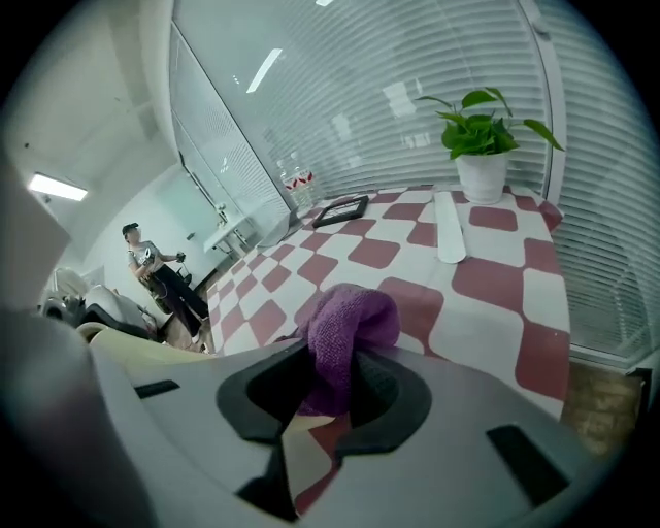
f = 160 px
I need the depth offset of the spot at pixel (423,195) relative to the purple cloth located at (349,329), please. Don't use digits.
Answer: Twenty-four centimetres
How far back is the spot at pixel (227,302) relative to the spot at pixel (377,232), as seen by the camera? Don't use digits.
Answer: Seven centimetres
At what distance from the camera does the black tray located at (339,211) appear? Don't use digits.
Answer: Forty-four centimetres
What's the range from the camera to the spot at pixel (285,284)? Don't use digits.
Answer: Thirty-one centimetres
If I'm looking through this camera, how far away is the spot at pixel (368,205)? Don't use digits.
Answer: Forty-one centimetres
How much distance separates the camera from the spot at pixel (336,301)? Don't use digits.
Answer: Nine centimetres
Depth reading at the spot at pixel (345,395)? Don't use digits.
Answer: Eight centimetres
